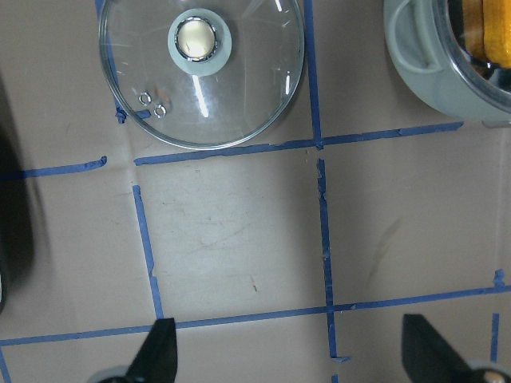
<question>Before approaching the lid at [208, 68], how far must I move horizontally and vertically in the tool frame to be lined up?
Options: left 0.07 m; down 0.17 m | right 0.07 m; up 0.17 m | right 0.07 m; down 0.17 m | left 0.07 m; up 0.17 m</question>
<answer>left 0.07 m; up 0.17 m</answer>
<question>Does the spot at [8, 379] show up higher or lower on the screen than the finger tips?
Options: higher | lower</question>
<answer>lower</answer>
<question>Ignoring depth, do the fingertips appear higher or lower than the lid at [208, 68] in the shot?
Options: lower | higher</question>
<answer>lower</answer>
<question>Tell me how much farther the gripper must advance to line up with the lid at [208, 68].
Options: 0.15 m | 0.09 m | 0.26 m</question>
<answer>0.26 m</answer>
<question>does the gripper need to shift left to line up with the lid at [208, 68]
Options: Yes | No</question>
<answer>Yes</answer>
